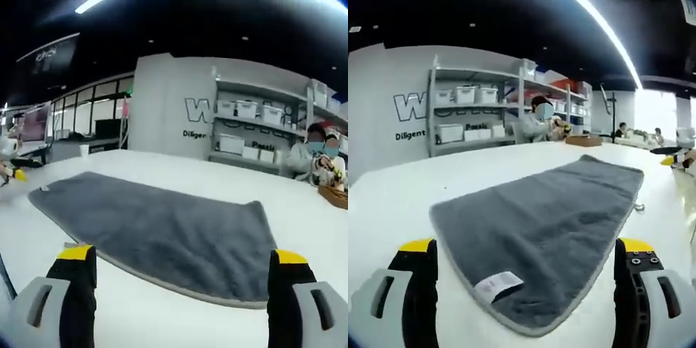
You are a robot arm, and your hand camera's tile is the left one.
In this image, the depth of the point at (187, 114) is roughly 2.74 metres.
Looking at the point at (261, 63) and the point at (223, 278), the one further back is the point at (261, 63).
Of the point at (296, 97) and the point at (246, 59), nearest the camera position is the point at (296, 97).
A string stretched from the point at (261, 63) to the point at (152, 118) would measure 2.47 metres.
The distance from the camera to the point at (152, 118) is 2.86 metres.
